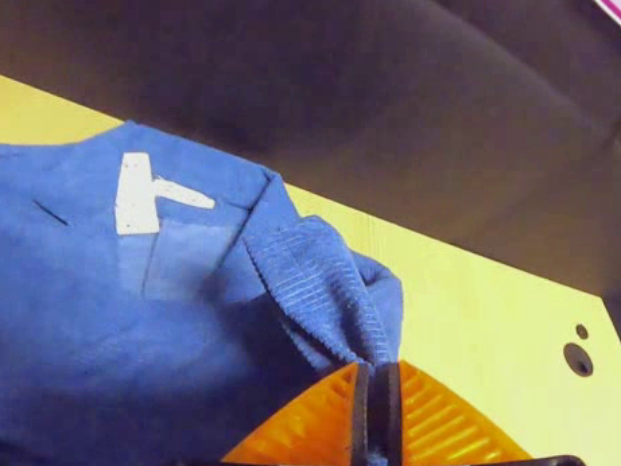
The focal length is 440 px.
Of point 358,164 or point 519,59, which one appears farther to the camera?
point 358,164

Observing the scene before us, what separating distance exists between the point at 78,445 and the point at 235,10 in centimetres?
33.8

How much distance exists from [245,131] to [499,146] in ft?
0.751

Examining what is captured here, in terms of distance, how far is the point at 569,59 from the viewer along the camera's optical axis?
0.865ft

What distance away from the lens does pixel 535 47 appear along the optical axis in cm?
26.3

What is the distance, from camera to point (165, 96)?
0.352m

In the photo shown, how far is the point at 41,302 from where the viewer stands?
0.769ft

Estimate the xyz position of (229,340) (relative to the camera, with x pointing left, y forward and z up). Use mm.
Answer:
(55, 274, -80)

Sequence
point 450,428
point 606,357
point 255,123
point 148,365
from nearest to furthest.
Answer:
1. point 450,428
2. point 148,365
3. point 255,123
4. point 606,357

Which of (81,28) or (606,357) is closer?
(81,28)

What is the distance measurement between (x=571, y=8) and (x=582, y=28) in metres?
0.021

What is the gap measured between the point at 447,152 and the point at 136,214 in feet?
0.884

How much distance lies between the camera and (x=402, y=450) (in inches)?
3.50

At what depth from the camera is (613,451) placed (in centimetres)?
35.0

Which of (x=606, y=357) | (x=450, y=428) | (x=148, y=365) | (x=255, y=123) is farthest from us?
(x=606, y=357)

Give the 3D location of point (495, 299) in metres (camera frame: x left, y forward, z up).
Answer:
(-0.203, 0.442, -0.087)

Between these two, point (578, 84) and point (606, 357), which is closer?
point (578, 84)

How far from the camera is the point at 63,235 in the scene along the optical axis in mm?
275

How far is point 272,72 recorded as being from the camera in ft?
1.056

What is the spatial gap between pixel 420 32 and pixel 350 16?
53 mm

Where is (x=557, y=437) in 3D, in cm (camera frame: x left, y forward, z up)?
(-23.8, 33.8, -24.2)

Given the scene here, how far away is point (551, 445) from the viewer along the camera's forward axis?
329 mm

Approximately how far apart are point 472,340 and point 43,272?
14.66 inches
